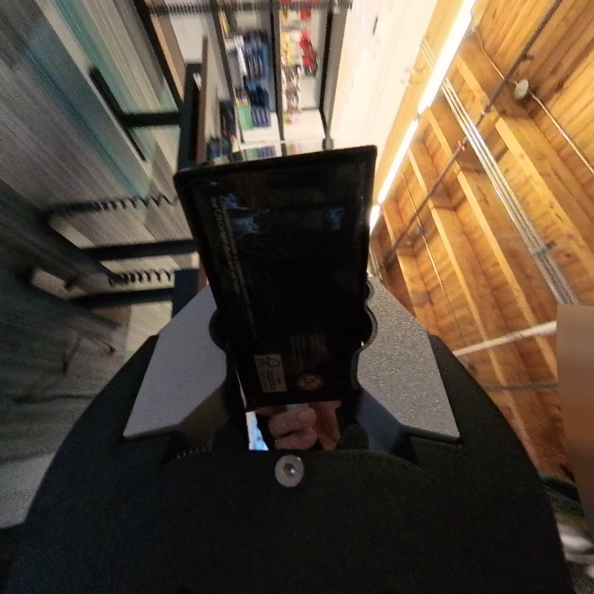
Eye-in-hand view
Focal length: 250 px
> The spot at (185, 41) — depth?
~245 centimeters
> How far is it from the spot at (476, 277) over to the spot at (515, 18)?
~254 centimeters
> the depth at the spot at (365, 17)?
~231 centimeters
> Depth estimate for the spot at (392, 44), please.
~290 centimeters
